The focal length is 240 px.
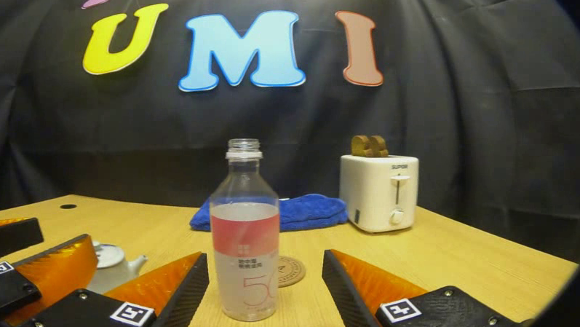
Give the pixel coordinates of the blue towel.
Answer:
[298, 212]

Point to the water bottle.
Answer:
(244, 237)

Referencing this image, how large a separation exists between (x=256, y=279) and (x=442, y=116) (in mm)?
797

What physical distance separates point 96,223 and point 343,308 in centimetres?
54.1

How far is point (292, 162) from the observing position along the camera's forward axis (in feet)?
2.033

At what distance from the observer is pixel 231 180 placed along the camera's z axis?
169mm

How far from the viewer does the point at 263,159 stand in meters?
0.607

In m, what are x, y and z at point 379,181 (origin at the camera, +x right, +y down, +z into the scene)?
(0.161, 0.037, 0.392)

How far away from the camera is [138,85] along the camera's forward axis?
52.8cm

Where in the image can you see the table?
(450, 252)

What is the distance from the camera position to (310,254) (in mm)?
340

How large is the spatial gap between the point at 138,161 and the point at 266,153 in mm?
372

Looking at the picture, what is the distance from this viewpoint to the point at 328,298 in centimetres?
22.0

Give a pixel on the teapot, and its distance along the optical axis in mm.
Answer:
[114, 266], 131 mm

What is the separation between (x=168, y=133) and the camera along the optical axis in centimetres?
55.9

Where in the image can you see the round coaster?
(291, 271)

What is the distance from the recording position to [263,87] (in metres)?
0.581

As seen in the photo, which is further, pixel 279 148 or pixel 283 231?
pixel 279 148

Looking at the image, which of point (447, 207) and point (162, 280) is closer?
point (162, 280)

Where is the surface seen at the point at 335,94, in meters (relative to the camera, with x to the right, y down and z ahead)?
(0.130, -0.218, 0.617)

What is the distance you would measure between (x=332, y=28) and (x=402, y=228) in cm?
65.2

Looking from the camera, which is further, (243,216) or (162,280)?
(243,216)
